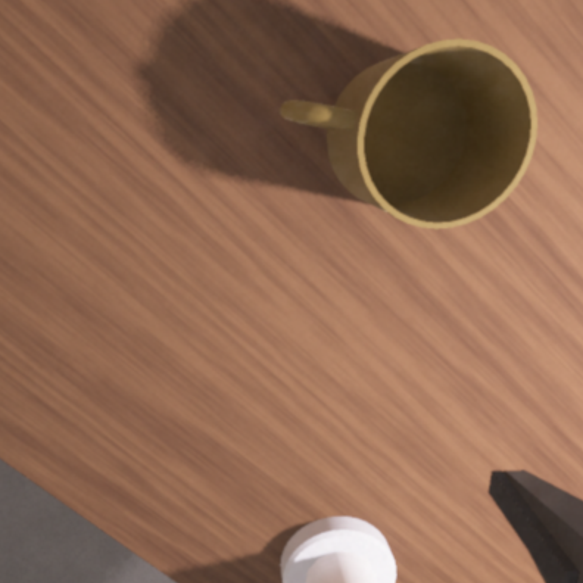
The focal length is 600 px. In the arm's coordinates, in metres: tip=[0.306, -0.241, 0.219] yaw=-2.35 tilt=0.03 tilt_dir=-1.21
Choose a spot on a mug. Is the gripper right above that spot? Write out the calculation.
Mug: pixel (430, 133)
Spot straight below the gripper: (217, 221)
Gap right in the picture ≈ 0.138 m
Gap up in the picture ≈ 0.054 m
Picture right, in the arm's axes = (cos(yaw), sin(yaw)) = (cos(-2.35), sin(-2.35)) = (-0.703, -0.711)
Picture up, in the arm's axes = (-sin(yaw), cos(yaw)) = (0.711, -0.703)
Move = gap right · picture right + gap up · picture up = 0.138 · (-0.703, -0.711) + 0.054 · (0.711, -0.703) = (-0.059, -0.136) m
Goal = tip + move = (0.306, -0.241) + (-0.059, -0.136) = (0.247, -0.377) m
Distance to move = √((-0.059)² + (-0.136)²) = 0.148 m
Lined up (within 0.02 m)? 0.148 ≥ 0.02, so no
